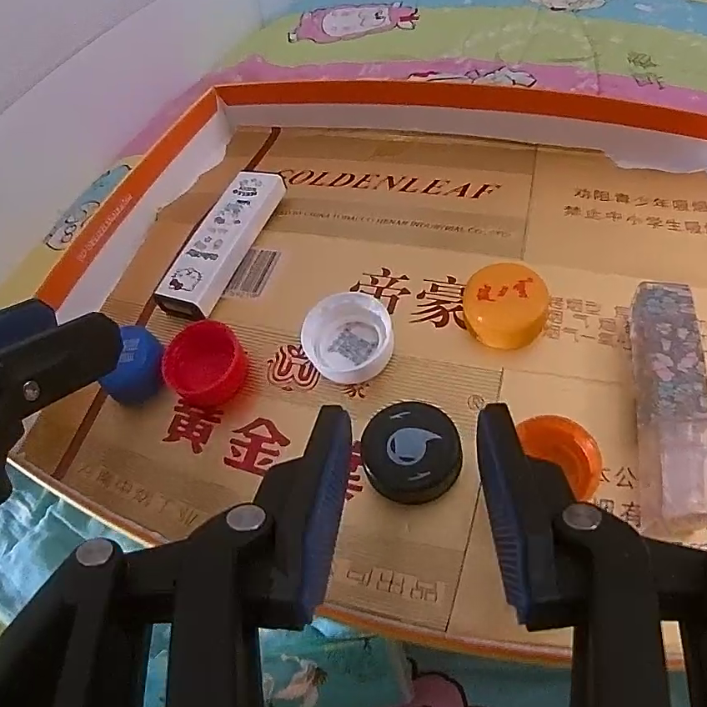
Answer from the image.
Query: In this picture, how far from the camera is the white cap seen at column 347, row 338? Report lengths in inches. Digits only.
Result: 6.9
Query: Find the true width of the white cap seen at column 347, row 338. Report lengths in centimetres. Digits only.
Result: 3.1
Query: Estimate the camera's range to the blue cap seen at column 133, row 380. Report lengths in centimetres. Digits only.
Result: 16.8
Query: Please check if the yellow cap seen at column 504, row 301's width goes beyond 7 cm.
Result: no
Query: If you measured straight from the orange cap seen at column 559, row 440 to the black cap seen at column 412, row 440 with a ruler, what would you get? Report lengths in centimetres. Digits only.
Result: 4.4
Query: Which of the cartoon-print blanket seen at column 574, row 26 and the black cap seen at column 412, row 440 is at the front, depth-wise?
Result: black cap
